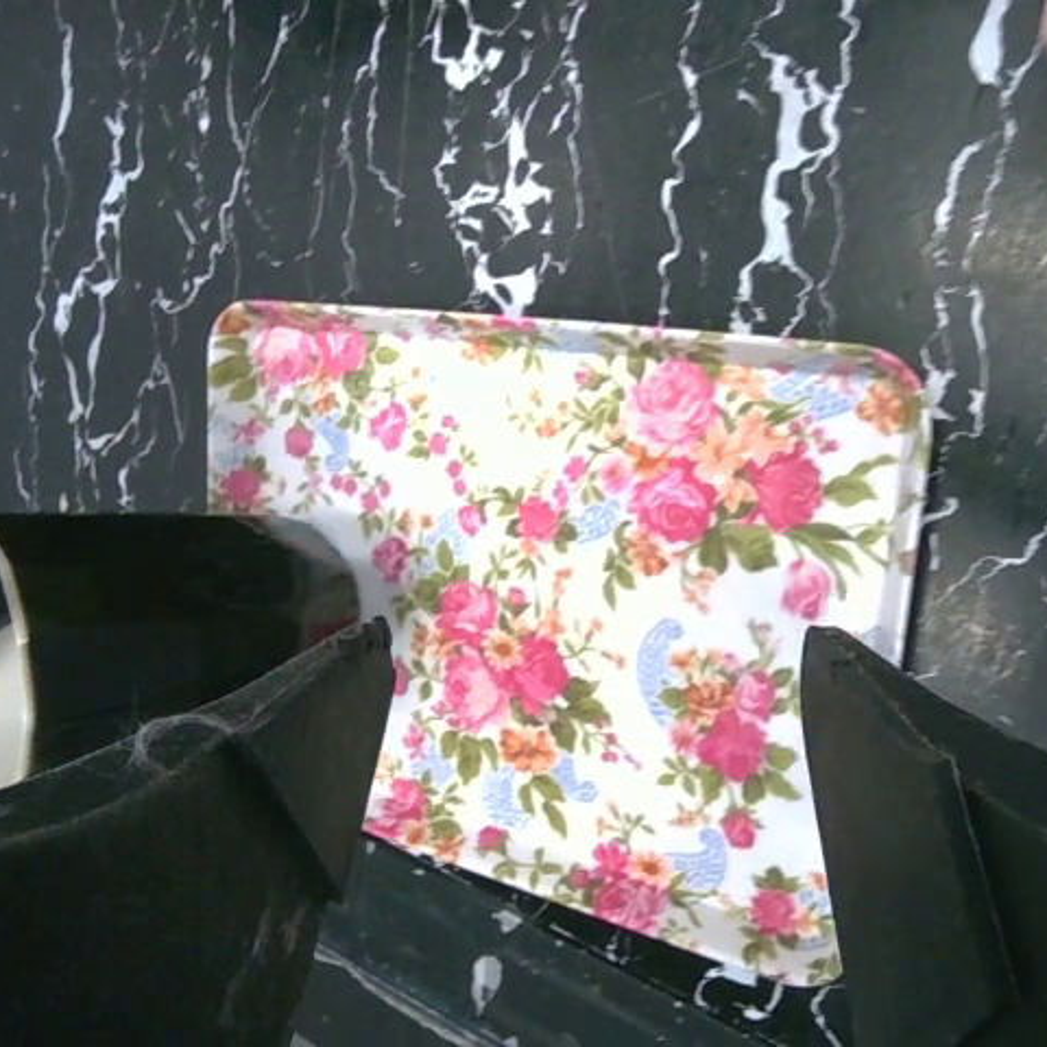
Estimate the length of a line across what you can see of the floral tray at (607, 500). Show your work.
Actual size ~ 21.3 cm
Edges: (524, 888), (576, 323)
Size in pixels = sqrt((576 - 524)**2 + (888 - 323)**2) = 567 px
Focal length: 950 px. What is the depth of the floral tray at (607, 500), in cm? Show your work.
Depth = focal length * actual size / size in pixels = 950 * 21.3 / 567 = 35.7 cm
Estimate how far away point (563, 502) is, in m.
0.34
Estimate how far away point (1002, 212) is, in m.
0.27
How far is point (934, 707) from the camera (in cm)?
10.5
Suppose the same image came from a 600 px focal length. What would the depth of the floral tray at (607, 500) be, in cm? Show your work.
Depth = focal length * actual size / size in pixels = 600 * 21.3 / 567 = 22.5 cm
